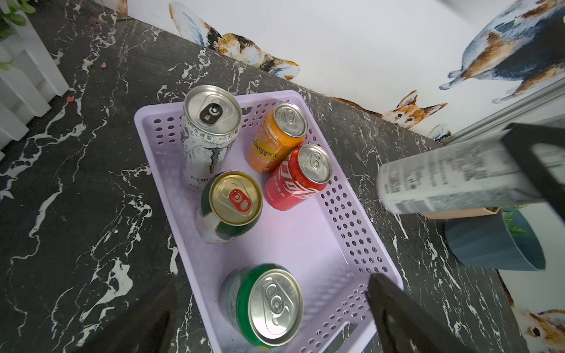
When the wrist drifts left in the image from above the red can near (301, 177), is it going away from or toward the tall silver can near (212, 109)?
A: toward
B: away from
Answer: A
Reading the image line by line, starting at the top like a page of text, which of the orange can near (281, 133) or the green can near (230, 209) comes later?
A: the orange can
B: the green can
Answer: B
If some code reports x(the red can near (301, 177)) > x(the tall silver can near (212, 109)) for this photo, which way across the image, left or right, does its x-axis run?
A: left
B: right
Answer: B
